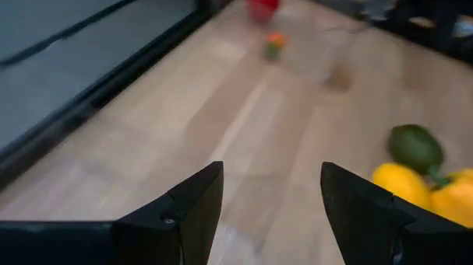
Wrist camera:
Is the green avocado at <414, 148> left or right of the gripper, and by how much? right: 0.200 m
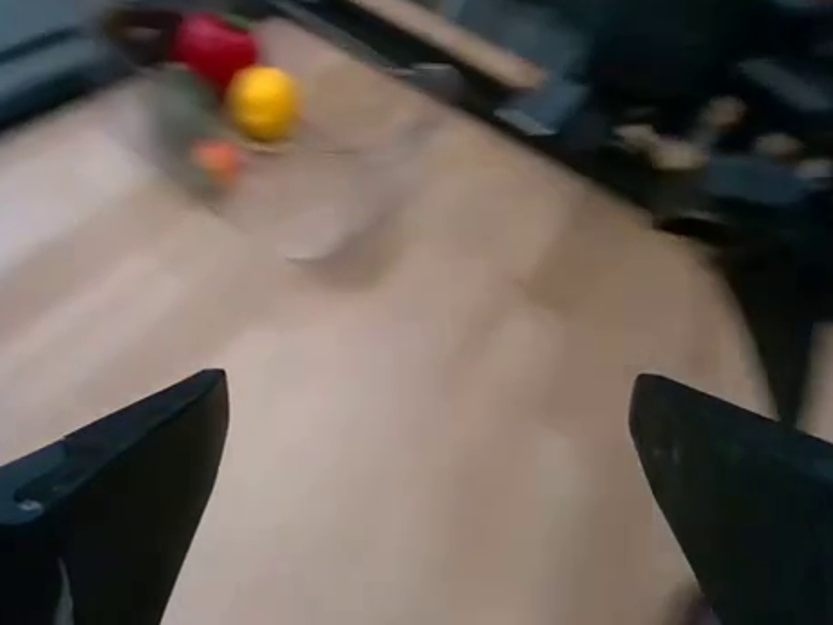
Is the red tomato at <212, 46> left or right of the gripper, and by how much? left: 0.138 m
